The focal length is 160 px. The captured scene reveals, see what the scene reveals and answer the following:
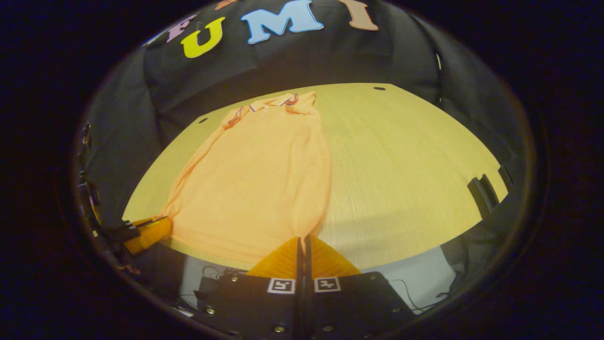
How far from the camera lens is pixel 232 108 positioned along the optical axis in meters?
0.592

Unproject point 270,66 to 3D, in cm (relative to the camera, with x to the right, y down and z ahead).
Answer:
(-14.9, -56.1, 51.3)

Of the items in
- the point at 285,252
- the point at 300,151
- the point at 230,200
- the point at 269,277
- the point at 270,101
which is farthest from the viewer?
the point at 270,101

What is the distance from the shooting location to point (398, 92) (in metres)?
0.440

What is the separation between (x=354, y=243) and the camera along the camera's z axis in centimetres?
13.5

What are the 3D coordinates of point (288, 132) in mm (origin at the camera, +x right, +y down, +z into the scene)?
(-30, -99, 310)

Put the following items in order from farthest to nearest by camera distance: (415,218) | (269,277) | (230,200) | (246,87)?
(246,87)
(230,200)
(415,218)
(269,277)

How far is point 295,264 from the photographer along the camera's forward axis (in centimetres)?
9.1

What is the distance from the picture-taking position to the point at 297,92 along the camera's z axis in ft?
1.893

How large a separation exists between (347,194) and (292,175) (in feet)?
0.275

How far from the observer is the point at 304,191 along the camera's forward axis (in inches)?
7.67

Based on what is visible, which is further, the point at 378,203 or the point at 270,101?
the point at 270,101

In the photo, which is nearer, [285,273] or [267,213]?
[285,273]

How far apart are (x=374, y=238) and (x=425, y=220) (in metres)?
0.073

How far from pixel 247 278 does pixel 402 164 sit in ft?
0.799

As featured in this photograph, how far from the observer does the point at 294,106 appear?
38.2cm

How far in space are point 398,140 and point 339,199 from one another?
0.180m

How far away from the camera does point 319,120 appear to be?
12.94 inches

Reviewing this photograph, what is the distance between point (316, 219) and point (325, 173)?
7.8 cm

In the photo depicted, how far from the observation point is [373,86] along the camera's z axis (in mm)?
517

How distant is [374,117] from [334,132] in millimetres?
125

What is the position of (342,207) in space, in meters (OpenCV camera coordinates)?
(0.047, 0.045, 0.169)

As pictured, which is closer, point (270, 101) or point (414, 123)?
point (414, 123)
